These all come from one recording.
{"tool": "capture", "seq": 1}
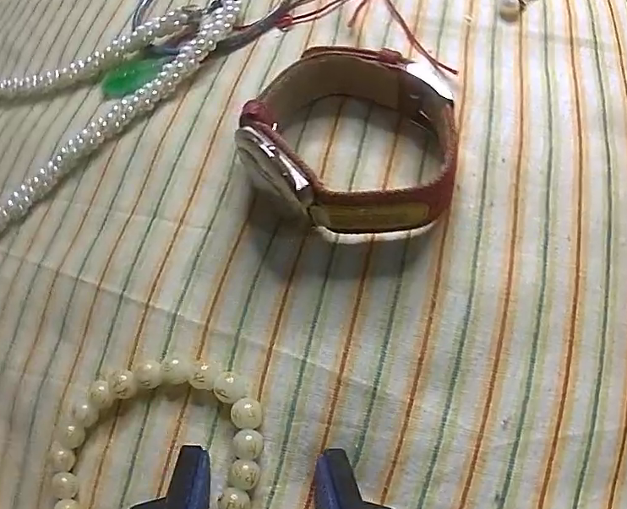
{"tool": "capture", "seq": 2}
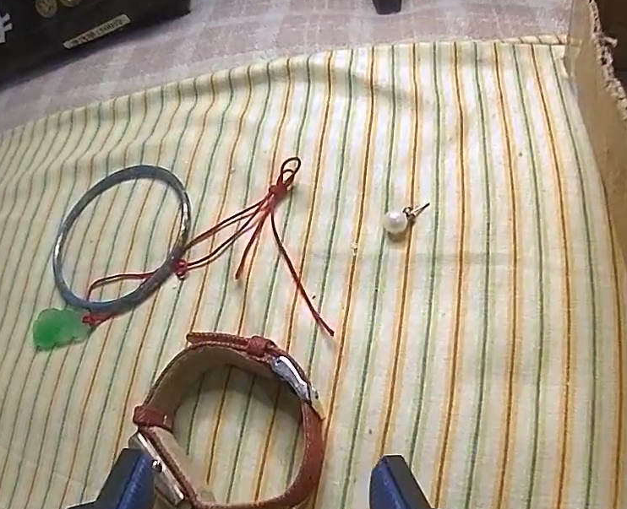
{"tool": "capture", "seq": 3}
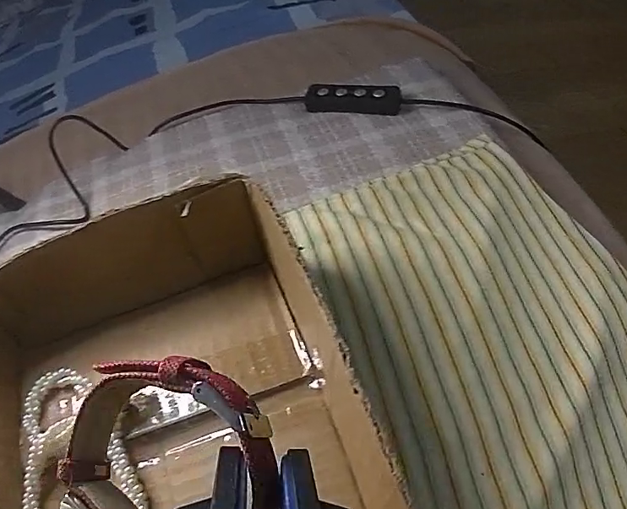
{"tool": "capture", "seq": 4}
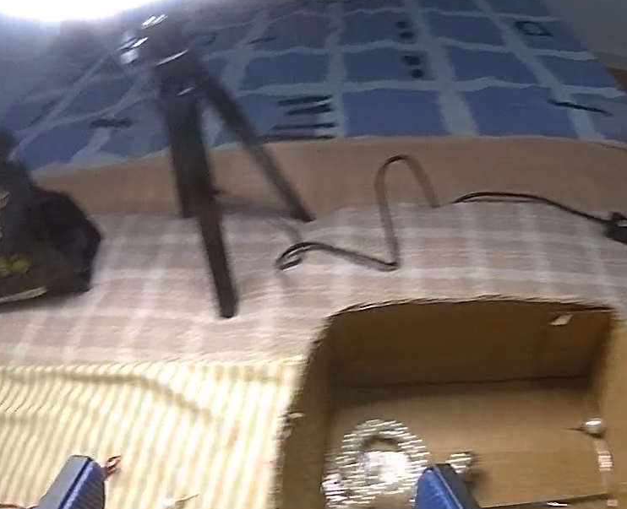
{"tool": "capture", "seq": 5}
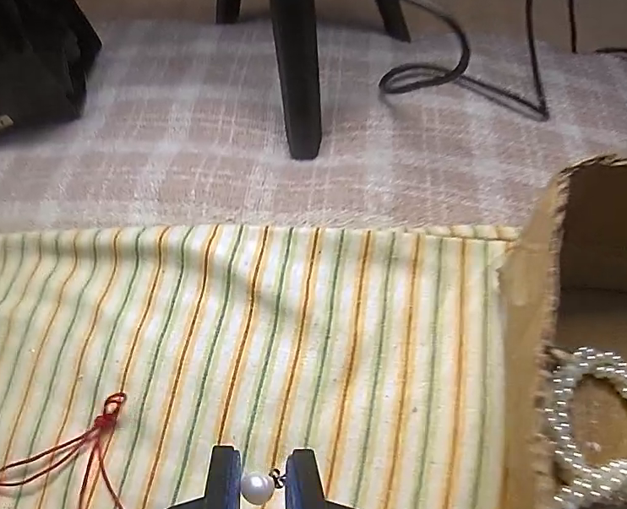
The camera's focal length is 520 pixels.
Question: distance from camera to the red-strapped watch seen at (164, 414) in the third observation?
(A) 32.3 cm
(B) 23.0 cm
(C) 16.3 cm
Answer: B

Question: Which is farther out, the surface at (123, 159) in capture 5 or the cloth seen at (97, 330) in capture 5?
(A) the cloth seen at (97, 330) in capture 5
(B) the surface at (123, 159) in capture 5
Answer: B

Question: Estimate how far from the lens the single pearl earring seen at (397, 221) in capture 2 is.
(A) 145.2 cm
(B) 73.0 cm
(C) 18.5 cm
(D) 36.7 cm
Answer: C

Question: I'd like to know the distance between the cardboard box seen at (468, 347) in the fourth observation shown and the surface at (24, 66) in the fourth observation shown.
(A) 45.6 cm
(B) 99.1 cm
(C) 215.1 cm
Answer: B

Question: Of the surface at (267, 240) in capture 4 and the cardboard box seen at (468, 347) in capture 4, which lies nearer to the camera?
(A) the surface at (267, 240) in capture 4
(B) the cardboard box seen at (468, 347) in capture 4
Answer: B

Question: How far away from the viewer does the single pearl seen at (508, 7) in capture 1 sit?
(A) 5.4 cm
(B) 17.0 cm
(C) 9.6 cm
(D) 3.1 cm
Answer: B

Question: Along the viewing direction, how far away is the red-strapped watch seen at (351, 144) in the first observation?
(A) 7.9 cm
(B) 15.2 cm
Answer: B

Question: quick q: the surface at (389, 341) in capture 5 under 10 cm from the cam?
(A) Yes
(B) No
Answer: B

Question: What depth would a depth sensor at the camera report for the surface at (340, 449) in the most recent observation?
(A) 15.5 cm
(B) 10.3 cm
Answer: A

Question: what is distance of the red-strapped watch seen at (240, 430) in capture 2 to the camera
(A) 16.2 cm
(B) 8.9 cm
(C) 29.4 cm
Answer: A

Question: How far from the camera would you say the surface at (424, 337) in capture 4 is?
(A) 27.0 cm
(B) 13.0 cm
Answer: A

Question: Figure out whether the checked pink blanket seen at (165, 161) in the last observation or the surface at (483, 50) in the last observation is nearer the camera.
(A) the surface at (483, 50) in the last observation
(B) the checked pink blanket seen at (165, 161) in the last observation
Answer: B

